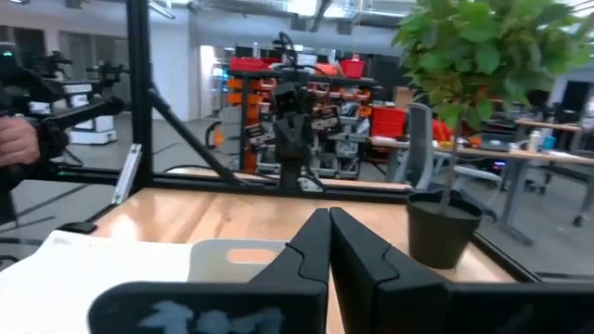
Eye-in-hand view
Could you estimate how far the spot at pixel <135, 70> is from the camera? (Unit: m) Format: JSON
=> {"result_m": 0.67}
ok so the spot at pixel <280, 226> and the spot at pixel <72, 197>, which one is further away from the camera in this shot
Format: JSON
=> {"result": "spot at pixel <72, 197>"}
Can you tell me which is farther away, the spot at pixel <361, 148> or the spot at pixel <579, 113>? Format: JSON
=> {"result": "spot at pixel <579, 113>"}
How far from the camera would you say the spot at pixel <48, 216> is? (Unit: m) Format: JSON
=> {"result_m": 2.18}
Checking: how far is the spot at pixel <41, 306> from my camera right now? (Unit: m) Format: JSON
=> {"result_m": 0.32}
